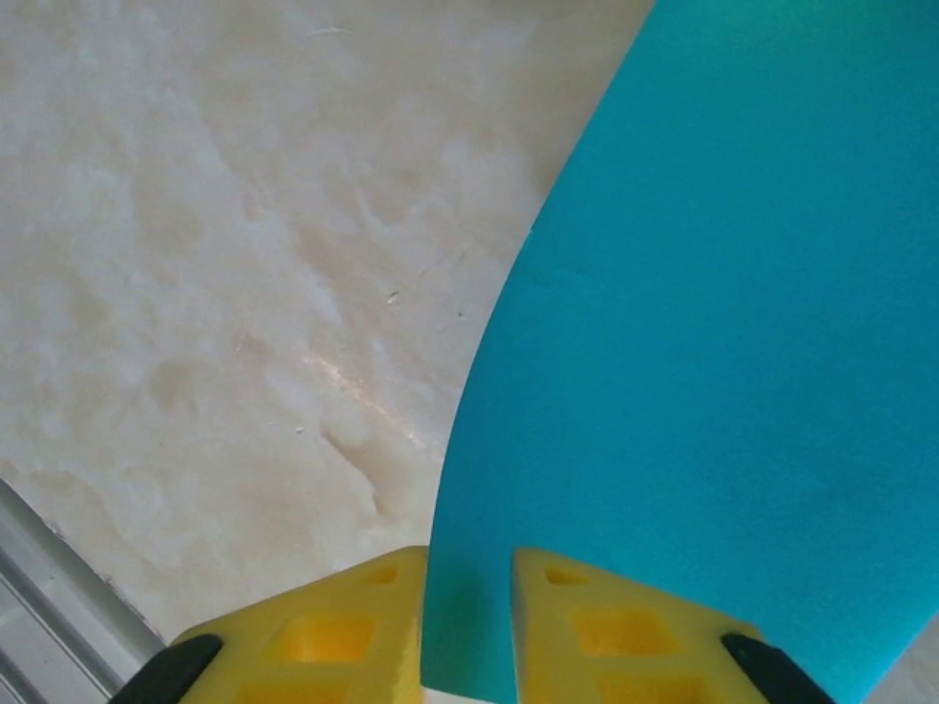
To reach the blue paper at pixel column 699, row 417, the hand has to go right.
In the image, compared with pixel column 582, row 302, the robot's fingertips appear lower.
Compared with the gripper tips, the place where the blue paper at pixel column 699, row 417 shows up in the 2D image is higher.
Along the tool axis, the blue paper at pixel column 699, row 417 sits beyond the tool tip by 0.8 in.
